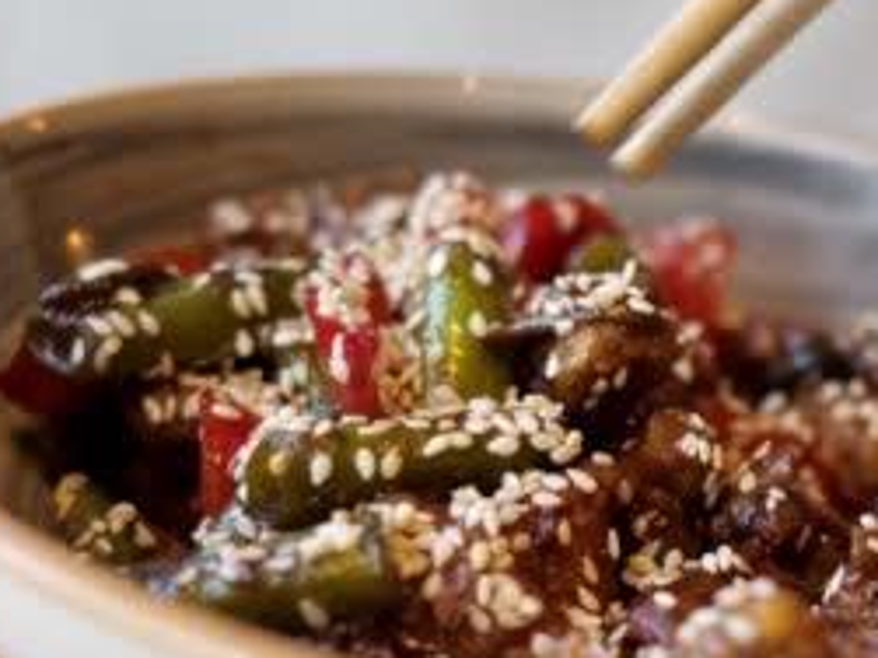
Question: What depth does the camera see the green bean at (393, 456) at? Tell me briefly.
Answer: I'd estimate 29.1 cm.

